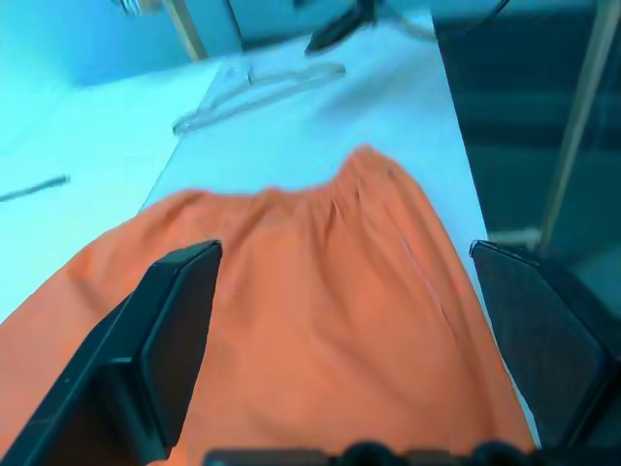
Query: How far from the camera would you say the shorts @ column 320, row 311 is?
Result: 26.3 cm
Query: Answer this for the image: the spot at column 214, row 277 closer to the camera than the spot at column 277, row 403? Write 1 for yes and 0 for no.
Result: 1
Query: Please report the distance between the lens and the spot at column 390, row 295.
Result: 26.4 cm
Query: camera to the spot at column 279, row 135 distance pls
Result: 48.5 cm
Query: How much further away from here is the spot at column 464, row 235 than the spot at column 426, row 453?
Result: 25.3 cm
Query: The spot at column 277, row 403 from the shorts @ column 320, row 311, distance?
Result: 6.5 cm
